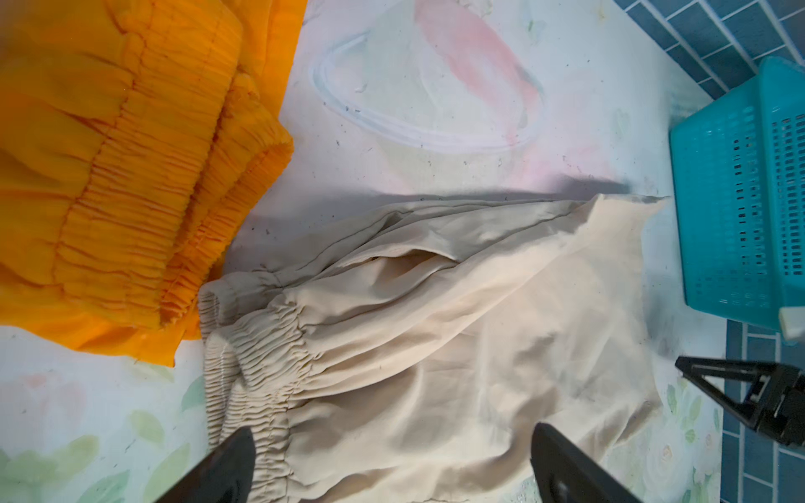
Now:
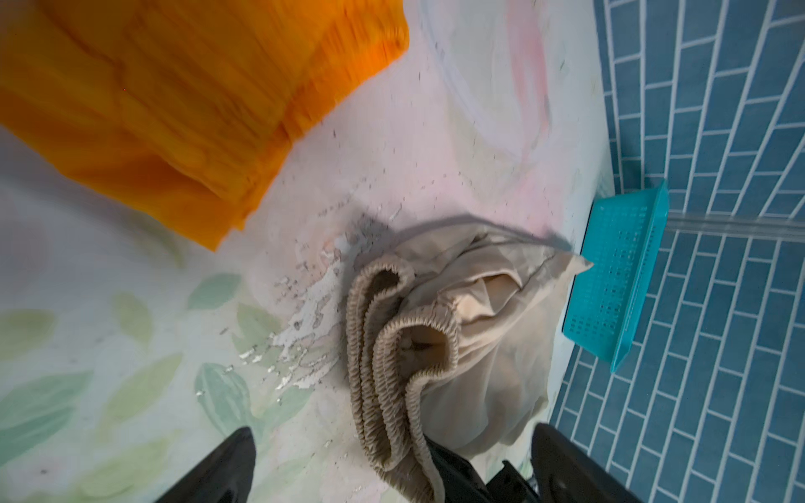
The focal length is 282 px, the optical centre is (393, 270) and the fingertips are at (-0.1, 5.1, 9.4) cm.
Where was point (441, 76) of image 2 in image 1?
[363, 128]
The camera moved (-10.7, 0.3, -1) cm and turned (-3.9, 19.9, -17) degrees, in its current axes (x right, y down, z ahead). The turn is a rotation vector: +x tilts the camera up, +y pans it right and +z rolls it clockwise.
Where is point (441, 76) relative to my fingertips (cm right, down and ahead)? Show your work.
In image 1: (363, 128)
Lens distortion: small
Without the rotation = (363, 128) rotated by (3.9, -19.9, 17) degrees = (308, 73)
Parallax in x = 308 - 441 = -133 px
Pixels from centre = 308 - 393 = -85 px
Depth = (focal length · move right - pixels from centre · move ahead) / parallax = (282 · (-10.7) - (-85) · (-1)) / (-133) = (-3017.4 - 85) / (-133) = -3102.4 / (-133) = 23.3 cm
Right of the camera ≈ 4.0 cm
Down from the camera ≈ -15.1 cm
Offset = (right, down, depth) - fingertips = (4.0, -15.1, 23.3) - (-0.1, 5.1, 9.4) = (4.1, -20.2, 13.9) cm
Between the fingers? no
